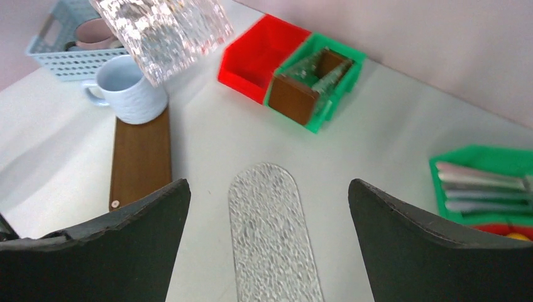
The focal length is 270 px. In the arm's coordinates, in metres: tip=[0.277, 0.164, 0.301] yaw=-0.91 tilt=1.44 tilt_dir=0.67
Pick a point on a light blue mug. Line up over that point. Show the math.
Light blue mug: pixel (137, 100)
Going straight down, the gripper lands at: (281, 268)
Offset right in the image ≈ -0.239 m
Offset up in the image ≈ 0.257 m
Image right, in the arm's axes = (cos(yaw), sin(yaw)) = (cos(-0.91), sin(-0.91)) = (0.614, -0.790)
Image up, in the arm's axes = (-sin(yaw), cos(yaw)) = (0.790, 0.614)
Move = offset right * image right + offset up * image up = -0.239 * (0.614, -0.790) + 0.257 * (0.790, 0.614) = (0.056, 0.347) m
New position = tip + move = (0.277, 0.164) + (0.056, 0.347) = (0.333, 0.511) m
Distance to move = sqrt(0.056^2 + 0.347^2) = 0.351 m
Lined up before moving (within 0.02 m)? 0.351 >= 0.02, so no
